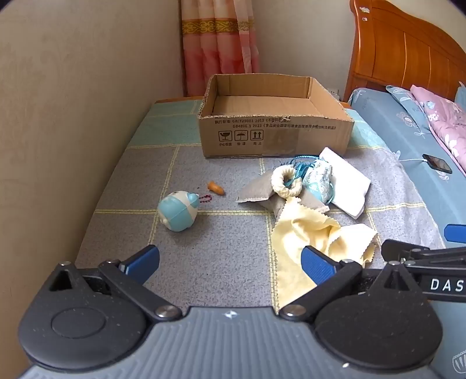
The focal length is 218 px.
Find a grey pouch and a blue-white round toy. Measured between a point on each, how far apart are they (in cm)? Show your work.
Grey pouch: pixel (258, 189), depth ≈ 25.5 cm
Blue-white round toy: pixel (177, 210), depth ≈ 23.3 cm
Difference across the image ≈ 9.4 cm
Depth difference = 25.5 − 23.3 = 2.2 cm
Total distance = √(difference across the image² + depth difference²) = √(9.4² + 2.2²) = 9.7 cm
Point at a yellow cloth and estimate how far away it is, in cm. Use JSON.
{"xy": [308, 233], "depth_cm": 22.0}
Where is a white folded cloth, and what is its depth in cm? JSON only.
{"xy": [347, 183], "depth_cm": 27.1}
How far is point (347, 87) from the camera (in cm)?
105.1
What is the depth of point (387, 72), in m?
0.86
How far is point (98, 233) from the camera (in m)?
0.26
